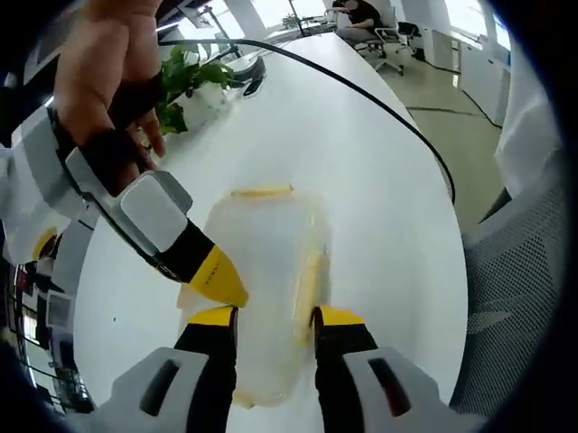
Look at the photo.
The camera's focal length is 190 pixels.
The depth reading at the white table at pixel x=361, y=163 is 23.7 centimetres.
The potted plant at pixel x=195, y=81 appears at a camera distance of 37.8 centimetres.
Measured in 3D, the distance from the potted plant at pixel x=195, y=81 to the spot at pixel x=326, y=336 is 58.6 centimetres.
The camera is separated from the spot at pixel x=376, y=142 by 24.7 centimetres.
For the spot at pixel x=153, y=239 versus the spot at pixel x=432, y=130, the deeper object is the spot at pixel x=432, y=130.
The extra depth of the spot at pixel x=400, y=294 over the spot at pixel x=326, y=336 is 7.6 centimetres.
